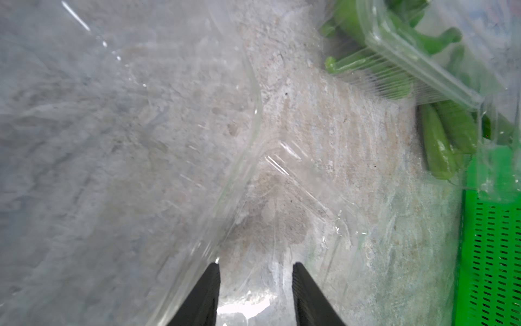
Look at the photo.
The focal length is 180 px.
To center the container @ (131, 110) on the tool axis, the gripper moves 6 centimeters to the left and 7 centimeters up.
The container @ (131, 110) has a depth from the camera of 9 centimeters.
